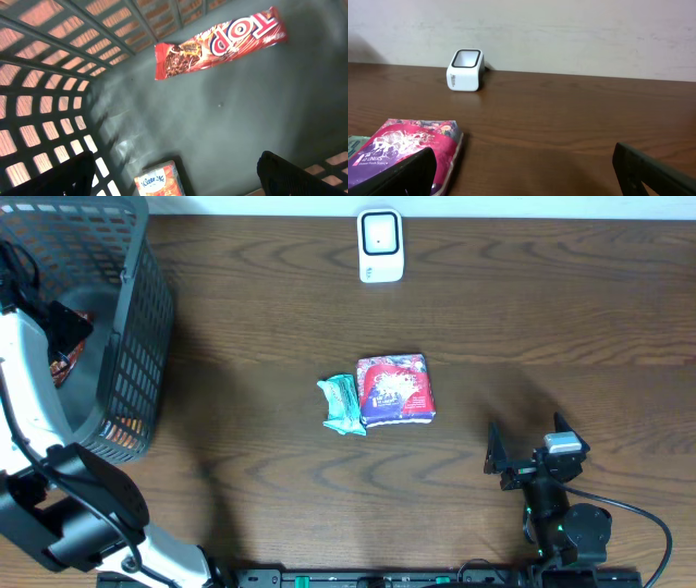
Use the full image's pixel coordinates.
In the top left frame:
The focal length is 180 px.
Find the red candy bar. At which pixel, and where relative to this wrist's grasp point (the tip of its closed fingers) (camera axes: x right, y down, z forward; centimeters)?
(218, 44), offset (5.7, -10.3, 13.1)

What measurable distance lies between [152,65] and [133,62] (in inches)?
1.03

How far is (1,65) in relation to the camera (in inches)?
5.56

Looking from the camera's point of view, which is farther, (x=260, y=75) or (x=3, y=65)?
(x=260, y=75)

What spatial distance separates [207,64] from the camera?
9.05 inches

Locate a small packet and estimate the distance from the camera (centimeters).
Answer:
(158, 182), 22.5 centimeters

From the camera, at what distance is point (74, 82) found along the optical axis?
0.222 m

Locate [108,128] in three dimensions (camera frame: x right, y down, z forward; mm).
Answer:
(-100, 45, 262)

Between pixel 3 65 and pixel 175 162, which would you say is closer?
pixel 3 65

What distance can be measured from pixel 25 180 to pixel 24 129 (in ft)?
0.154

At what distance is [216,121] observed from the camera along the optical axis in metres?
0.242

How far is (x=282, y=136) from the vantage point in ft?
0.750

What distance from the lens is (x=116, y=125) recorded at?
26.1 centimetres

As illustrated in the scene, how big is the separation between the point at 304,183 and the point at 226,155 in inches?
7.28

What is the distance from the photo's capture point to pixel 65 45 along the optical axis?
0.161 meters

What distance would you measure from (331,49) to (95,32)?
277mm

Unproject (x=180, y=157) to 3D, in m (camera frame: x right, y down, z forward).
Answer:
(0.008, 0.083, 0.250)

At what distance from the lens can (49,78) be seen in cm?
18.6
